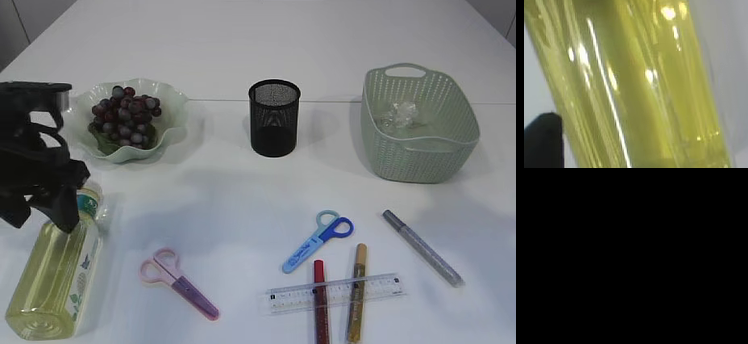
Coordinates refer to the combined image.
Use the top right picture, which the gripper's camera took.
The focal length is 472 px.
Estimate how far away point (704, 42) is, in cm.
22.3
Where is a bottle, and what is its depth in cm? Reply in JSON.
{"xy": [625, 94], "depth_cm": 17.0}
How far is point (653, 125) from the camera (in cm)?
17.5
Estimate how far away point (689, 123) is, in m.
0.182
